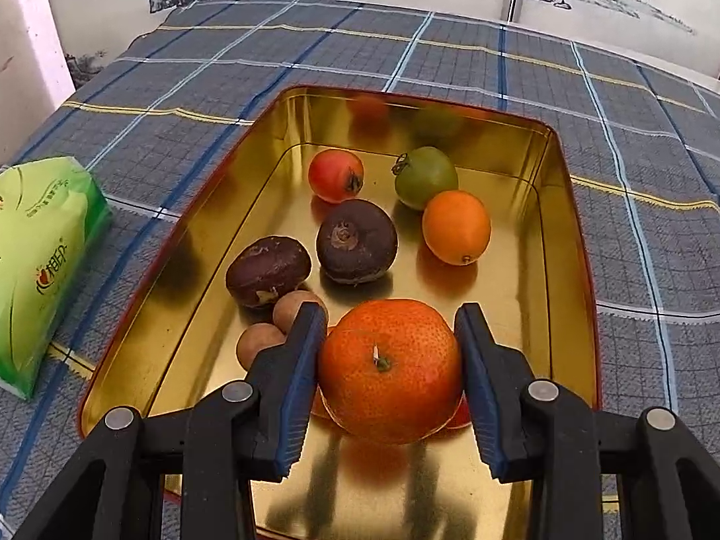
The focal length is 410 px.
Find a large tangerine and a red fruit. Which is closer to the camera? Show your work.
Large tangerine: pixel (391, 369), depth ≈ 8.5 cm
Red fruit: pixel (335, 176), depth ≈ 22.4 cm
Compare the depths: 8.5 < 22.4
Answer: large tangerine
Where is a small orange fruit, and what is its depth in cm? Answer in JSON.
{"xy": [455, 226], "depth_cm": 19.7}
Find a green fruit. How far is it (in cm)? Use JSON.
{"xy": [426, 176], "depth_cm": 22.2}
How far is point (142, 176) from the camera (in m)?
0.252
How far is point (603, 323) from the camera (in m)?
0.193
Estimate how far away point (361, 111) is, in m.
0.254
